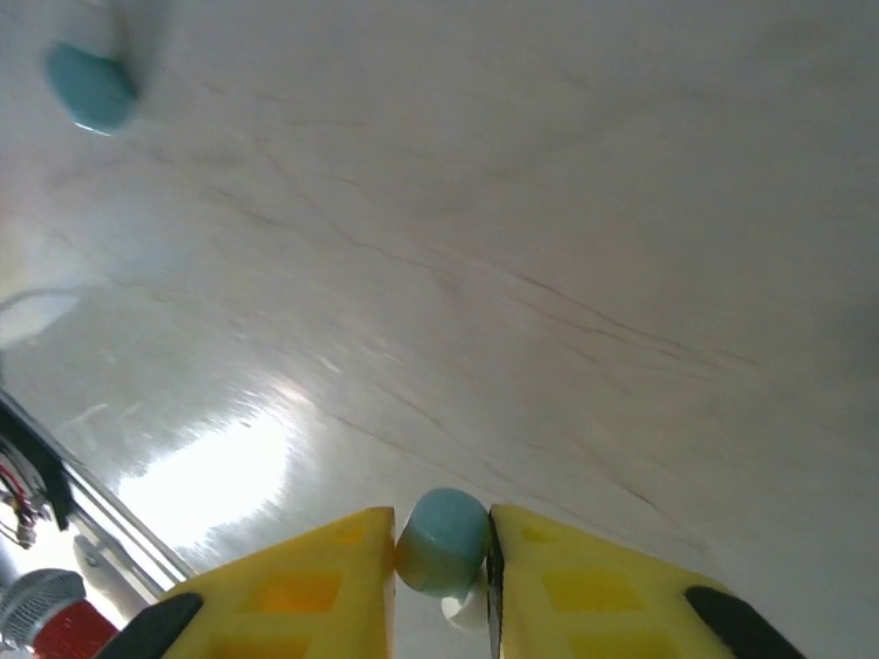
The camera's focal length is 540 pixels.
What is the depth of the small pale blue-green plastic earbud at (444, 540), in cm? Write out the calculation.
Actual span ≈ 1.8 cm
Edge pixels: (427, 593), (461, 491)
Span in the image = √((461 - 427)² + (593 - 491)²) = 108 px
Distance from the camera = focal length · actual span / span in the image = 540 · 1.8 / 108 = 9.0 cm
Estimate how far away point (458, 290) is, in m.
0.100
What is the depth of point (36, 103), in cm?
16.0
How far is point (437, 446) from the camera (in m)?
0.121
